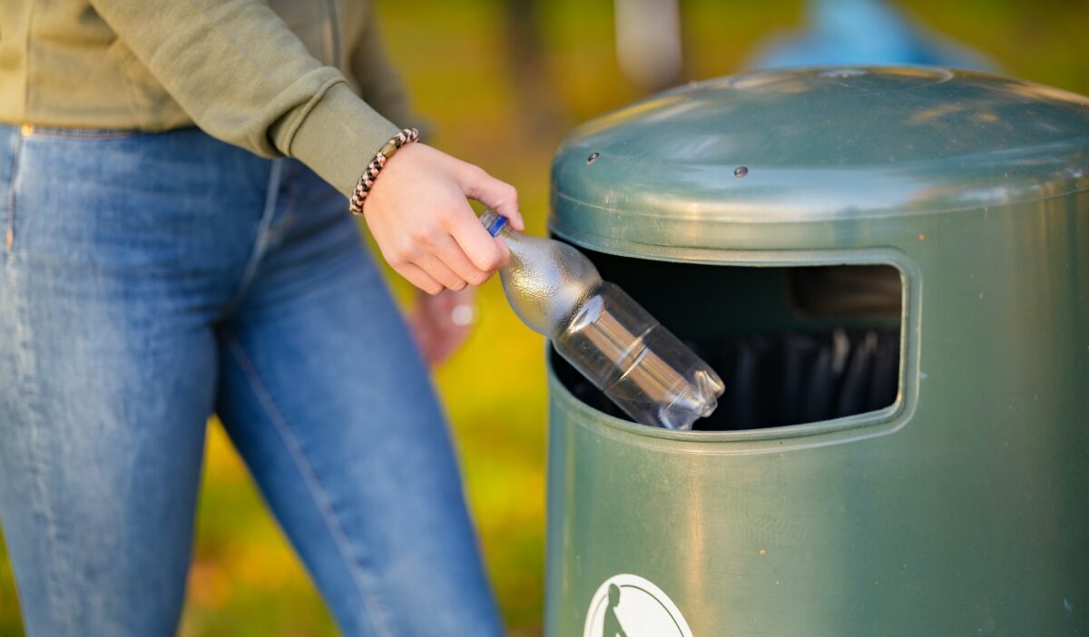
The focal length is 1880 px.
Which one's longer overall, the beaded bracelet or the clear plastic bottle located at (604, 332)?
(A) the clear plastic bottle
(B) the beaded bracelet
A

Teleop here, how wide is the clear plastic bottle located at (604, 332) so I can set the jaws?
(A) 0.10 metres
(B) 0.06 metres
B

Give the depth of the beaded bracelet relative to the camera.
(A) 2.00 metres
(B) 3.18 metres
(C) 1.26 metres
C

